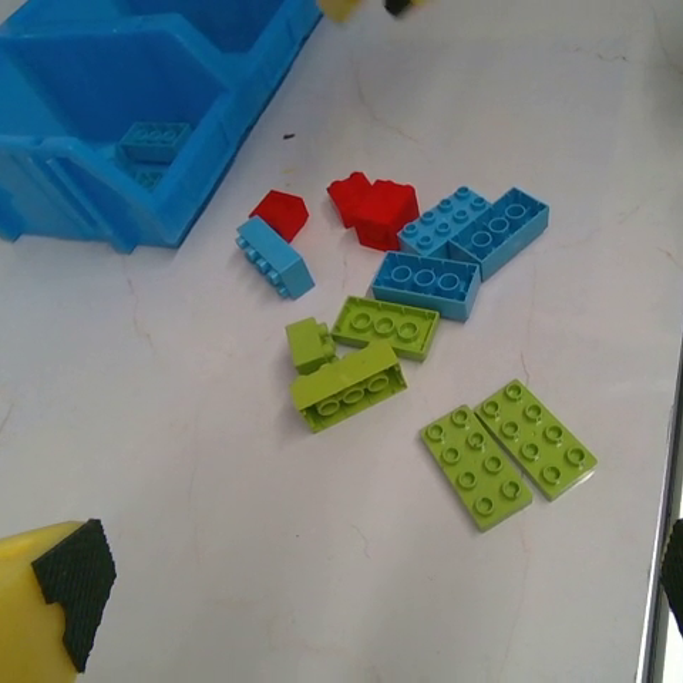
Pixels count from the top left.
(1) How far is the small blue brick at x=273, y=256 from where the fingertips are?
1. 137.6cm
2. 31.3cm
3. 65.6cm
Solution: 2
(2) gripper to the lime green bar at x=554, y=458: go left or go right?
1. left
2. right
Solution: 2
(3) Determine the axial distance between the fingertips and the lime green bar at x=554, y=458.
1. 16.6cm
2. 3.9cm
3. 8.1cm
Solution: 1
